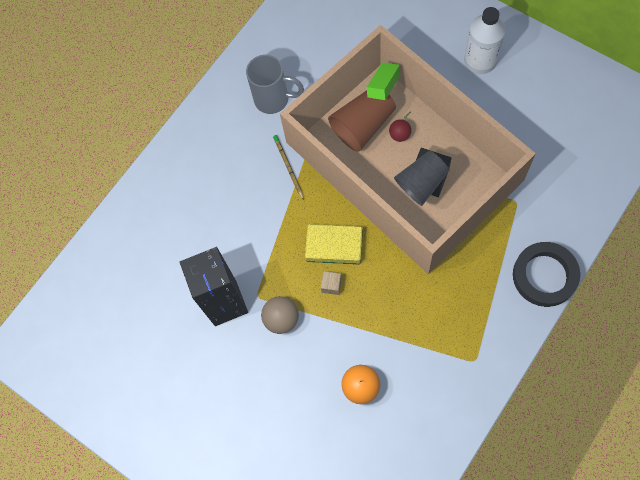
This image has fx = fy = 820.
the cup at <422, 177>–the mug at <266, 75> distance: 0.40 m.
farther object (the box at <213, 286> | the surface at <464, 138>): The surface at <464, 138>.
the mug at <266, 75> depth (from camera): 1.61 m.
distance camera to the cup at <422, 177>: 1.44 m.
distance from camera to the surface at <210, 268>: 1.32 m.
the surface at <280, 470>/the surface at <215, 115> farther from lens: The surface at <215, 115>.
